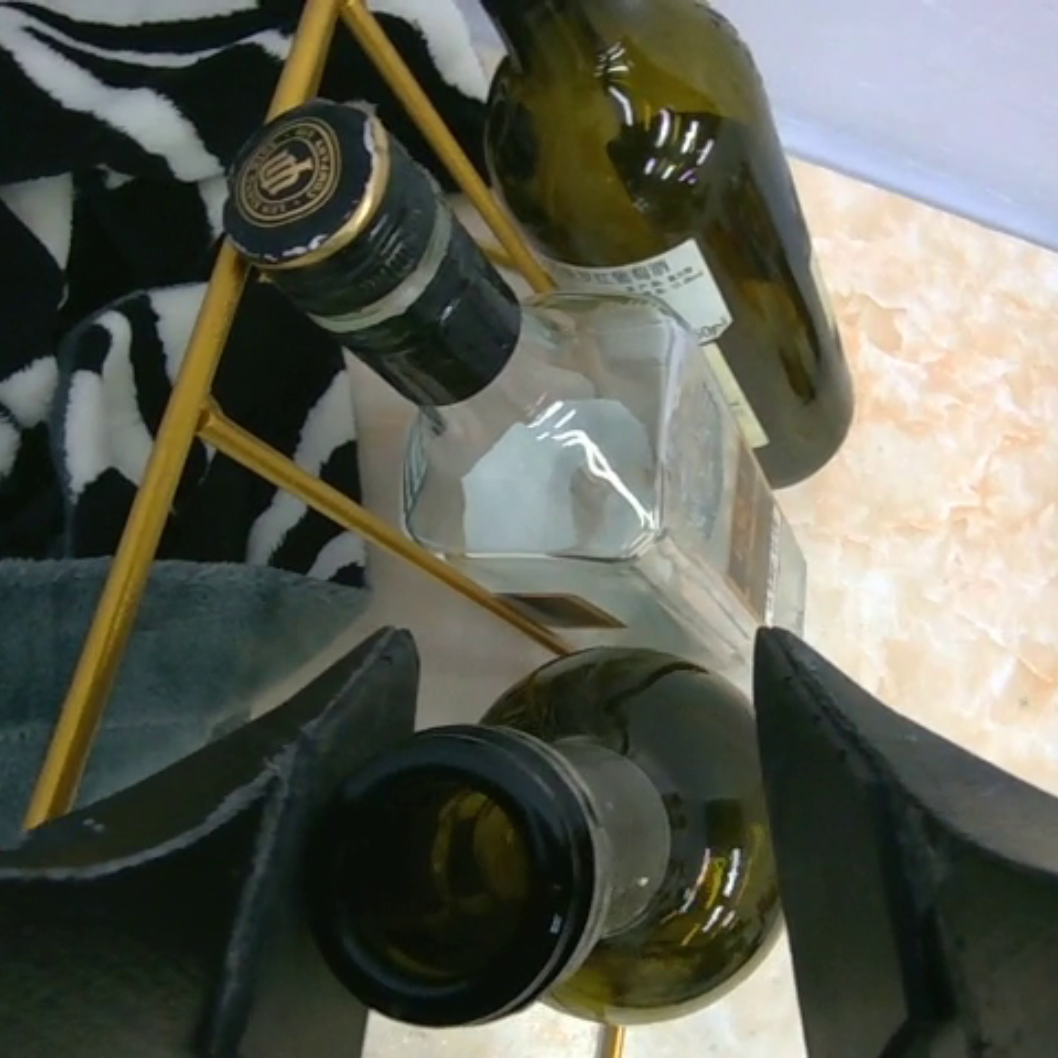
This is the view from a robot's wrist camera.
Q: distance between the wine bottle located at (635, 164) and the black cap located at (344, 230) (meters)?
~0.113 meters

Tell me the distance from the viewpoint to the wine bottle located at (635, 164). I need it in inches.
Maybe 8.9 inches.

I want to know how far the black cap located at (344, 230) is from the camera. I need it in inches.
Roughly 5.3 inches from the viewpoint.

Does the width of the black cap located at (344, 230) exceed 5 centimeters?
No

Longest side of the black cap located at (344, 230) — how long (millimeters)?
It's 55 millimeters long.

